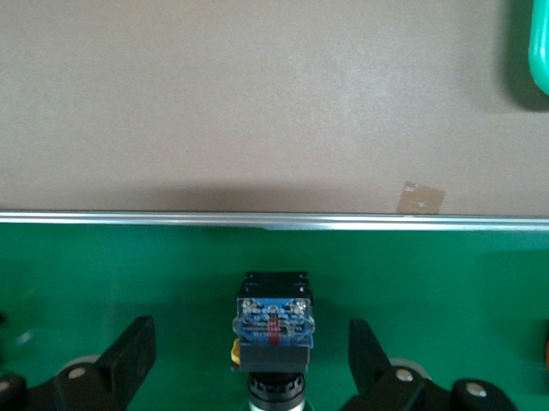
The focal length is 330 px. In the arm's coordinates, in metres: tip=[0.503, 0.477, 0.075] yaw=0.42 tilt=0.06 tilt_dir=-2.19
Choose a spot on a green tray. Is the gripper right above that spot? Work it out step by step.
Green tray: pixel (455, 303)
Where the gripper would land: (254, 327)
Offset right in the image ≈ 0.113 m
Offset up in the image ≈ -0.002 m
Image right, in the arm's axes = (cos(yaw), sin(yaw)) = (cos(0.42), sin(0.42)) = (0.913, 0.408)
Image up, in the arm's axes = (-sin(yaw), cos(yaw)) = (-0.408, 0.913)
Move = offset right × image right + offset up × image up = 0.113 × (0.913, 0.408) + (-0.002) × (-0.408, 0.913) = (0.104, 0.044) m
Goal = tip + move = (0.503, 0.477) + (0.104, 0.044) = (0.607, 0.521) m
Length of the move = √(0.104² + 0.044²) = 0.113 m
Lined up (within 0.02 m)? 0.113 ≥ 0.02, so no
